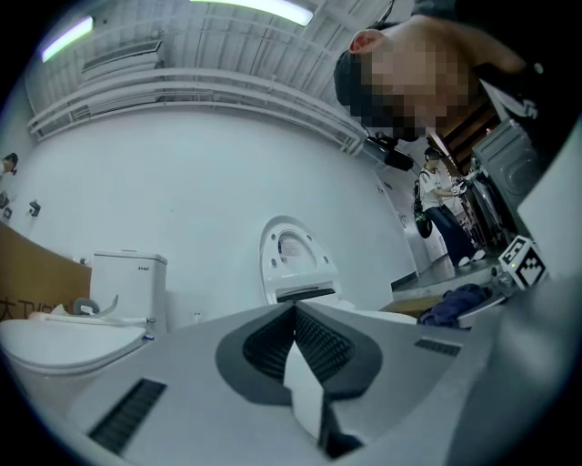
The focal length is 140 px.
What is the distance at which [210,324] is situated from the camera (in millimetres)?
72

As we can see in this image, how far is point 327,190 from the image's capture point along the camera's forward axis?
1.339 metres

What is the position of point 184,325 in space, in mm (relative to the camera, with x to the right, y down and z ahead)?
(-508, 437, 482)

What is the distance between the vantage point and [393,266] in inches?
52.23

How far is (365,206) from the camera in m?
1.550

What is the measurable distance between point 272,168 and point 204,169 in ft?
1.843

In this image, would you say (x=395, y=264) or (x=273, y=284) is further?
(x=395, y=264)

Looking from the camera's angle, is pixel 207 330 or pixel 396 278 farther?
pixel 396 278

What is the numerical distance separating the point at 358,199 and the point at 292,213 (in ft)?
3.264

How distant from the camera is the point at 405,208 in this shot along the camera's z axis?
2301 mm

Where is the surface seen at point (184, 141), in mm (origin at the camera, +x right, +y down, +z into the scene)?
(-942, -814, 892)

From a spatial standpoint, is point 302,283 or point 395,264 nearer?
point 302,283

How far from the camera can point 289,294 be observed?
0.561 meters

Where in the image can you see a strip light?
(254, 6)

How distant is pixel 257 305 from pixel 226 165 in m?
1.024

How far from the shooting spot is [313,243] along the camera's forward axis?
0.803 meters

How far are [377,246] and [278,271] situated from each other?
1.240 meters

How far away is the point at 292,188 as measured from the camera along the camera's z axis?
113.4 cm
